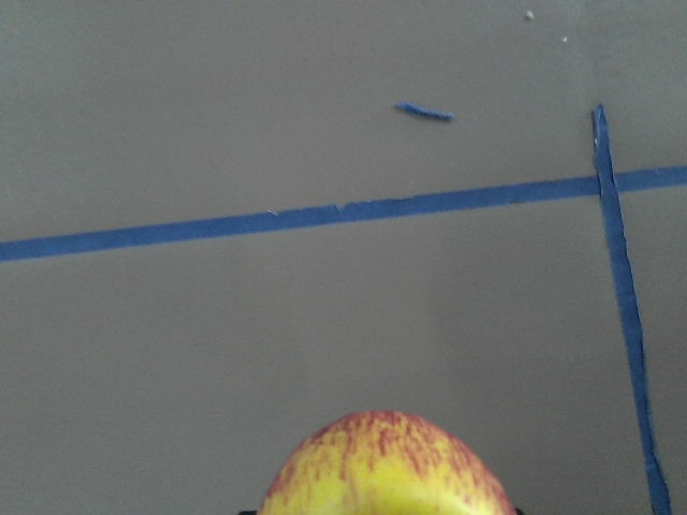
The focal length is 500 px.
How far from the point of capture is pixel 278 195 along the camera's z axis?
10.00 inches

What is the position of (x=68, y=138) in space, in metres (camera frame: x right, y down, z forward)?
(-0.143, -0.063, 0.259)

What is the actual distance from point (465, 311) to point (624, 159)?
0.112 metres

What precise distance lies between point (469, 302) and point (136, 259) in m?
0.168

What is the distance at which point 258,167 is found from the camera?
256mm

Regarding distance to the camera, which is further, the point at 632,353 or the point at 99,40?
the point at 99,40

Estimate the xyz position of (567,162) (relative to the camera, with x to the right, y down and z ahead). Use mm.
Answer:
(113, -50, 252)

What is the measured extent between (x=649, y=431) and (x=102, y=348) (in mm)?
270

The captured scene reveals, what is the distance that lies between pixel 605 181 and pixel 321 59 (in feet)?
0.518

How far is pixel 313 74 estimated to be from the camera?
0.851ft

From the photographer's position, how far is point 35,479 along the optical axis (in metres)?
0.243

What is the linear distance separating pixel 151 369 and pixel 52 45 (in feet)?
0.588

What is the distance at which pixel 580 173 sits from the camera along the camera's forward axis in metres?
0.252

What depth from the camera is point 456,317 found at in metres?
0.246

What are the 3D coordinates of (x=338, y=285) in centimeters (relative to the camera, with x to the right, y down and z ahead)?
(-0.3, 1.3, 24.9)

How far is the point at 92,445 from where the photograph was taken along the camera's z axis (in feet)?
0.800

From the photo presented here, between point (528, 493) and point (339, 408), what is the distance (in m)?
0.098

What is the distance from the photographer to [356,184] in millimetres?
254

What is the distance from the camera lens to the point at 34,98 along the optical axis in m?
0.261
